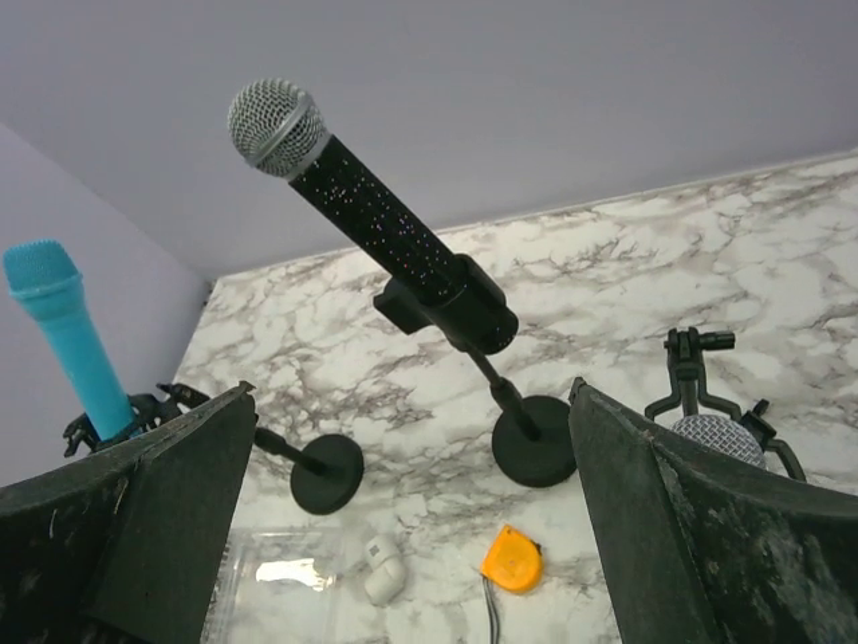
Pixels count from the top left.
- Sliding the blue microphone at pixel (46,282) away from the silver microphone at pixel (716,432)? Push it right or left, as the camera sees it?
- left
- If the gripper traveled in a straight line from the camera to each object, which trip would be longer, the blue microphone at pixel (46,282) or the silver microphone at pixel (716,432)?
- the blue microphone
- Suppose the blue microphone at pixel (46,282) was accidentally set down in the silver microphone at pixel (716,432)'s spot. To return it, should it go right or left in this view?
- left
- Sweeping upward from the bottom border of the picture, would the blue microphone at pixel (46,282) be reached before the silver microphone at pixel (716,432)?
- no
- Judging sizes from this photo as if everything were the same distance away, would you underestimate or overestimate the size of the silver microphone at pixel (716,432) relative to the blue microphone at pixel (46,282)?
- overestimate
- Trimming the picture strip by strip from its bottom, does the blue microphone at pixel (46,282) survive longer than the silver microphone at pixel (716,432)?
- yes
